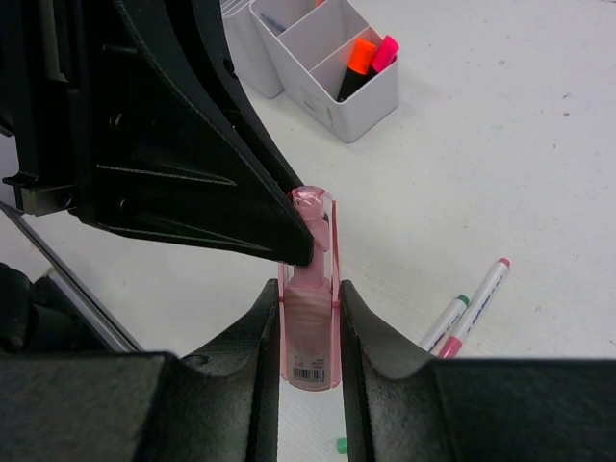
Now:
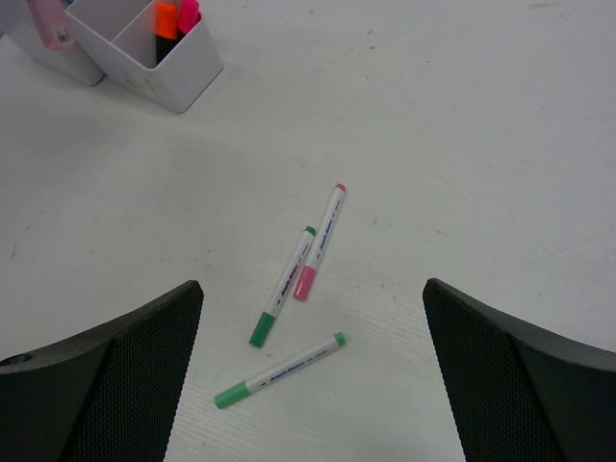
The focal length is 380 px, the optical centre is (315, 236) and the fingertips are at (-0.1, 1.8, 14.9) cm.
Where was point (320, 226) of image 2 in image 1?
[477, 300]
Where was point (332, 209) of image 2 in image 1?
[492, 285]
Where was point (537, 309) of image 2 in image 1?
out of view
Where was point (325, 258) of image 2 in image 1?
[475, 332]
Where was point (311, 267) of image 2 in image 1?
[459, 339]
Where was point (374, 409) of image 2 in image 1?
out of view
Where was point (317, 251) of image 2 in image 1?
[468, 325]
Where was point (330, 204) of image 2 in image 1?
[491, 279]
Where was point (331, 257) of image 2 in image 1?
[481, 334]
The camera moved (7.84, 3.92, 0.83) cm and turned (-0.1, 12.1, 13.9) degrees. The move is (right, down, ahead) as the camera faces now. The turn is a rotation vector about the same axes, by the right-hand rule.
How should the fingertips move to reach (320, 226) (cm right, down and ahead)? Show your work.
In image 1: (477, 300)
Lens distortion: small
Corrected for the turn = (477, 300) rotated by (0.1, -12.1, -13.9) degrees = (399, 266)
Disparity in x = 399 − 320 = 79 px
Pixels from centre = 399 − 315 = 84 px
Depth = (focal length × move right − pixels from centre × move ahead) / disparity = (380 × 7.84 − 84 × 0.83) / 79 = (2979.2 − 69.72) / 79 = 2909.48 / 79 = 36.8 cm
Right of the camera = (x − centre x) × depth / focal length = (320 − 315) × 36.8 / 380 = 0.5 cm
Down from the camera = (y − centre y) × depth / focal length = (226 − 236) × 36.8 / 380 = -1.0 cm
Offset = (right, down, depth) − fingertips = (0.5, -1.0, 36.8) − (-0.1, 1.8, 14.9) = (0.6, -2.8, 21.9) cm
If I closed now, would that point be between the fingertips? no
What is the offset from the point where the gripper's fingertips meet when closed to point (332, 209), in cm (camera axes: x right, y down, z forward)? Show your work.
In image 1: (492, 285)
Lens distortion: small
Corrected for the turn = (492, 285) rotated by (0.1, -12.1, -13.9) degrees = (408, 249)
Disparity in x = 408 − 332 = 76 px
Pixels from centre = 408 − 315 = 93 px
Depth = (focal length × move right − pixels from centre × move ahead) / disparity = (380 × 7.84 − 93 × 0.83) / 76 = (2979.2 − 77.19) / 76 = 2902.01 / 76 = 38.2 cm
Right of the camera = (x − centre x) × depth / focal length = (332 − 315) × 38.2 / 380 = 1.7 cm
Down from the camera = (y − centre y) × depth / focal length = (209 − 236) × 38.2 / 380 = -2.7 cm
Offset = (right, down, depth) − fingertips = (1.7, -2.7, 38.2) − (-0.1, 1.8, 14.9) = (1.8, -4.5, 23.3) cm
If I closed now, would that point be between the fingertips? no
